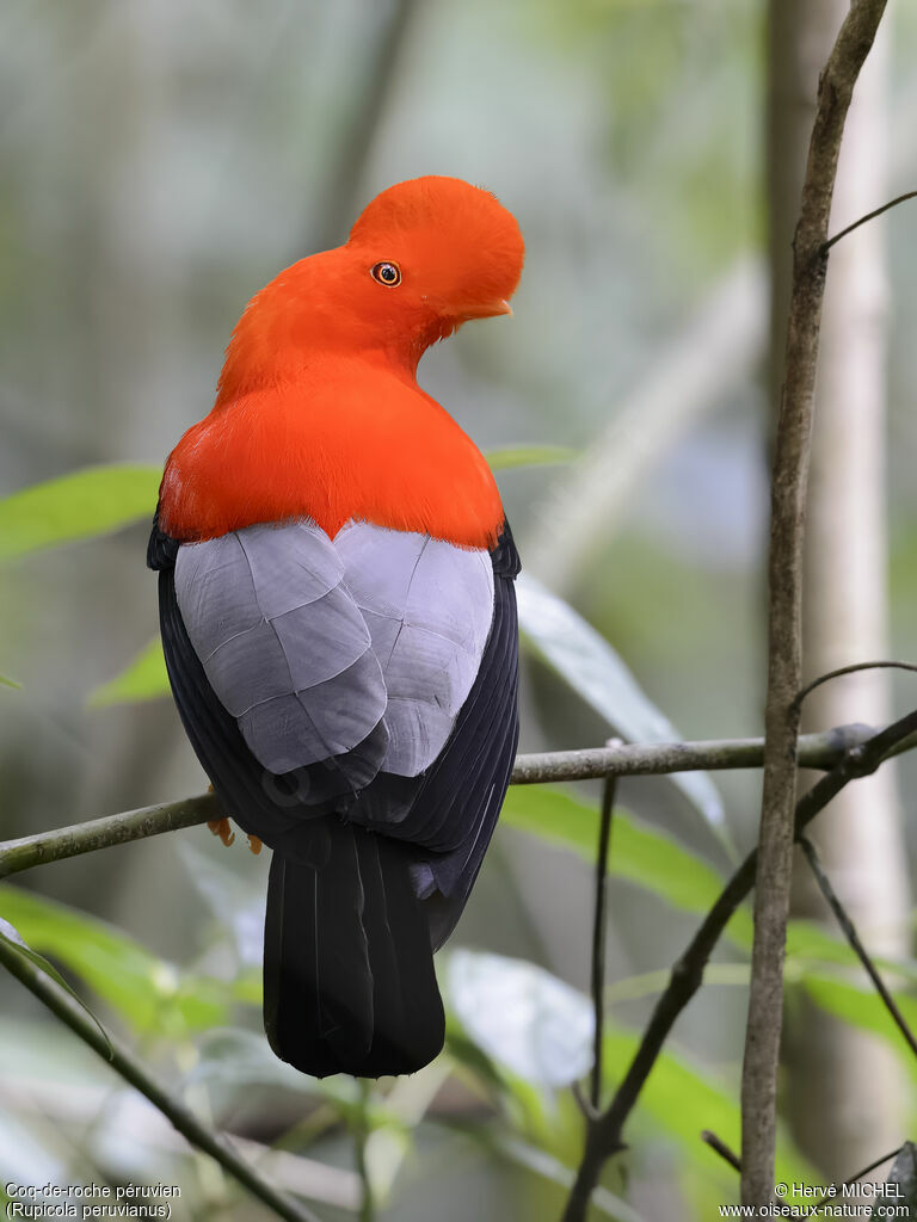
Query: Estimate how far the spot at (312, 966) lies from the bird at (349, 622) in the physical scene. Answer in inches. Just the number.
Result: 4.3
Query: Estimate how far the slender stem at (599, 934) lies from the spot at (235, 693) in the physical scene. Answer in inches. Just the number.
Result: 5.4
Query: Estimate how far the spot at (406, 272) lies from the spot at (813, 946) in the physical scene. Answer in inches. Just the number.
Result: 10.6
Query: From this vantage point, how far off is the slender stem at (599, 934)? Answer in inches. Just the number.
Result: 24.3
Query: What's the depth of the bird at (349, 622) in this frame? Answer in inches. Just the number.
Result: 23.6
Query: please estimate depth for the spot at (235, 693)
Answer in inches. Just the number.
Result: 23.2
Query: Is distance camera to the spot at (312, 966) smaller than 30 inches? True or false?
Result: True.
